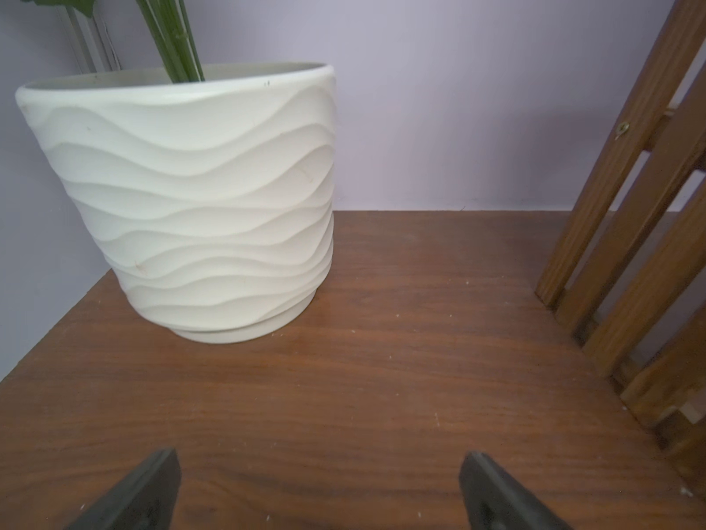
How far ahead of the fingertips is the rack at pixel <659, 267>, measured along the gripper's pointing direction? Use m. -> 0.107 m
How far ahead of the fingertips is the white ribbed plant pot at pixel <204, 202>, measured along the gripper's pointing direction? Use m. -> 0.117 m
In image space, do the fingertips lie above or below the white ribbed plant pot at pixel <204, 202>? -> below
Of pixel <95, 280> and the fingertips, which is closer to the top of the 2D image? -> pixel <95, 280>
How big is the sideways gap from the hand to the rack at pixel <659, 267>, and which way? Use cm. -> right by 21.4 cm
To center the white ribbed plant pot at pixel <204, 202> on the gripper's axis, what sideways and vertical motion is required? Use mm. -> left by 67 mm, up by 49 mm
